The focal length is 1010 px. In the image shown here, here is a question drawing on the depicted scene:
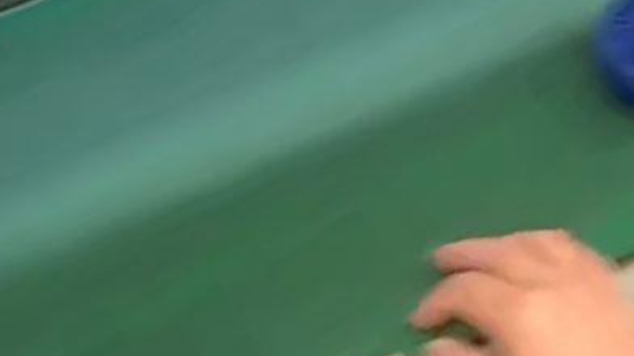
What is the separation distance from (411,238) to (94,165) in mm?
241

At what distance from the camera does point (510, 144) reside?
769mm

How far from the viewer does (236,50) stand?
777 millimetres

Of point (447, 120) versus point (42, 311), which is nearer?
point (42, 311)

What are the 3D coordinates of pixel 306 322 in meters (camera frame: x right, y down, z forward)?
(-0.008, 0.108, 0.755)

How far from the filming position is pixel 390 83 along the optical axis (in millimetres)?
785

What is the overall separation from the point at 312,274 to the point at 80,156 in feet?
0.62

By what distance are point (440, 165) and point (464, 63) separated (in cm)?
8.1

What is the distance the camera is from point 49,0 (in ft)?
2.45

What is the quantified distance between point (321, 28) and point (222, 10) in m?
0.08

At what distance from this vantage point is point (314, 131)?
30.82 inches

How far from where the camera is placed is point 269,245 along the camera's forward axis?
2.508 feet

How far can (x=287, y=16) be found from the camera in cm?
78.1

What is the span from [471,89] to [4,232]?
35.4 centimetres

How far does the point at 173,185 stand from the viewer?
756 millimetres

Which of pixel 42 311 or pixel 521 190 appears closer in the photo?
pixel 42 311

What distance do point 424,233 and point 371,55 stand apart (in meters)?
0.14

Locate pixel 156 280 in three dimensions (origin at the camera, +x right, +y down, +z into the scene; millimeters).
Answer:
(-115, 74, 733)

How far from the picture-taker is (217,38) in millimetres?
775

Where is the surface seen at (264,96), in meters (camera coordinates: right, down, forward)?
(-0.040, -0.063, 0.780)
